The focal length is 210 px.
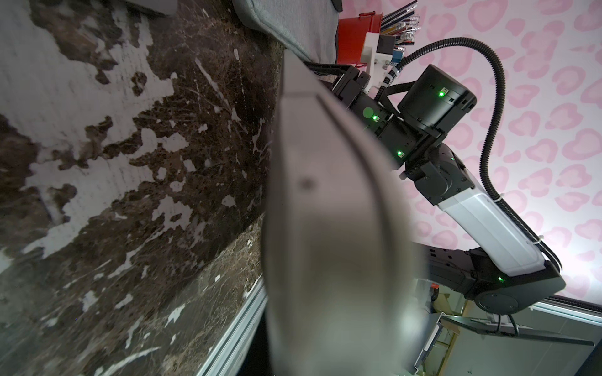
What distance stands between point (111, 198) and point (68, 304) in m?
0.059

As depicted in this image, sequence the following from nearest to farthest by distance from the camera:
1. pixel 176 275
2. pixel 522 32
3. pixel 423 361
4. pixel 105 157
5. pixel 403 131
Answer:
pixel 423 361 → pixel 105 157 → pixel 176 275 → pixel 403 131 → pixel 522 32

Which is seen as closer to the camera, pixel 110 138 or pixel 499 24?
pixel 110 138

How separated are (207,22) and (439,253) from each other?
0.488 meters

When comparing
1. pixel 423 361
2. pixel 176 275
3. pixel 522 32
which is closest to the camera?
pixel 423 361

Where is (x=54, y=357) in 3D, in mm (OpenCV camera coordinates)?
(-133, 89, 117)

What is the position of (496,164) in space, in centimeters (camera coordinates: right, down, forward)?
(56.7, -5.9, 58.9)

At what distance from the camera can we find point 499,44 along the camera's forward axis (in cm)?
51.4

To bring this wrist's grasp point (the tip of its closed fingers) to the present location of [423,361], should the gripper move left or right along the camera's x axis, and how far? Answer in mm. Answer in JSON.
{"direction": "right", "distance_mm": 50}

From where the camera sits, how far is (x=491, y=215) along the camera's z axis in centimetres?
29.9

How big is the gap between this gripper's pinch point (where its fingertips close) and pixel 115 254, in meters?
0.126

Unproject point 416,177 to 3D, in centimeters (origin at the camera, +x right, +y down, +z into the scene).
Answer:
(17.6, -1.3, 30.4)

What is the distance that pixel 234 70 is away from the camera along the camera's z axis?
0.219 meters

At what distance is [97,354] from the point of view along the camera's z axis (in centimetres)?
13.6

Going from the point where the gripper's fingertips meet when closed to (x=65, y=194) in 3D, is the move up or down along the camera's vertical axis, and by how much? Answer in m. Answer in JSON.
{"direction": "up", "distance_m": 0.047}

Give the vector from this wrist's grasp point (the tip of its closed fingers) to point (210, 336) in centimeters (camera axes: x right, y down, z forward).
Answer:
(-9.7, 11.1, 14.8)

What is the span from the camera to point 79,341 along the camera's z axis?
12.6 centimetres

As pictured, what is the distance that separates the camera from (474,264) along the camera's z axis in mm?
380

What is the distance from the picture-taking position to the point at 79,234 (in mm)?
119

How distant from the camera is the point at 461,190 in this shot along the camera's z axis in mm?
294

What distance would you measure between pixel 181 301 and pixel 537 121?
0.832 m

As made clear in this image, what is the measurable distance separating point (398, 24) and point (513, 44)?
1.036 feet

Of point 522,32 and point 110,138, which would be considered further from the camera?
point 522,32

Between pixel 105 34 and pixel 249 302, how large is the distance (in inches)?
12.47

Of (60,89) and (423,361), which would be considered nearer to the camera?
(423,361)

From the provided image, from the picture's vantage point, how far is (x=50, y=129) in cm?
10.3

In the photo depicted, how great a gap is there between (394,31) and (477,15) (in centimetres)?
25.5
